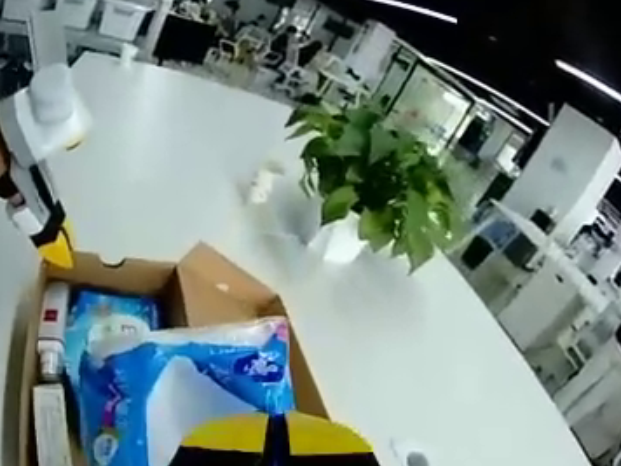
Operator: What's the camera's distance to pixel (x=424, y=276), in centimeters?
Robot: About 94.1 centimeters.
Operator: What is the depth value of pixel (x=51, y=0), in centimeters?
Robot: Looks like 139.0 centimeters.
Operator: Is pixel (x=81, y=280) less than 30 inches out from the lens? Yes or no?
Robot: Yes
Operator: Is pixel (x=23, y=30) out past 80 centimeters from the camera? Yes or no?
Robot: Yes
